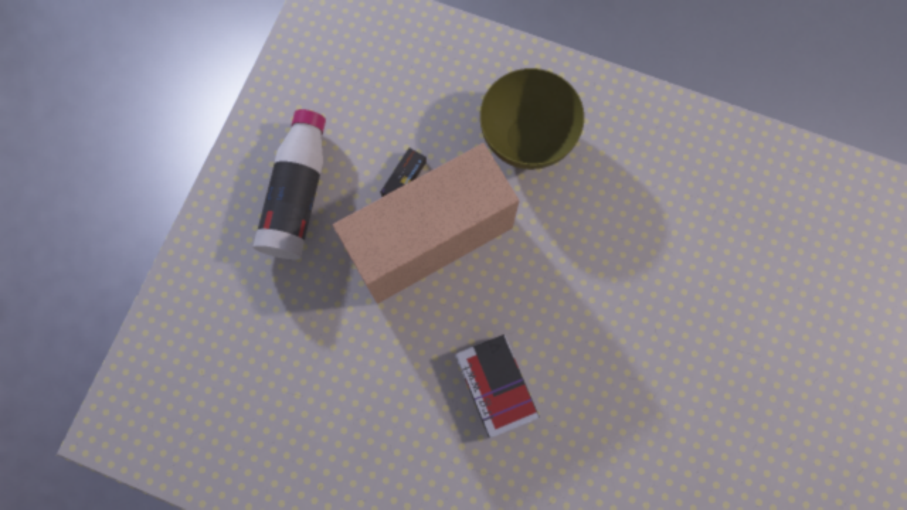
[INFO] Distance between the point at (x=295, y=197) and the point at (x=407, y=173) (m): 0.104
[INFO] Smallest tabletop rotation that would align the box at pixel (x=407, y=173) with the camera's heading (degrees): 32
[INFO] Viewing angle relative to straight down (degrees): 14
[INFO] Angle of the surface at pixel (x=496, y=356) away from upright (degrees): 90
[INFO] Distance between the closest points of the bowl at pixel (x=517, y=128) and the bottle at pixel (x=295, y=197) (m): 0.143
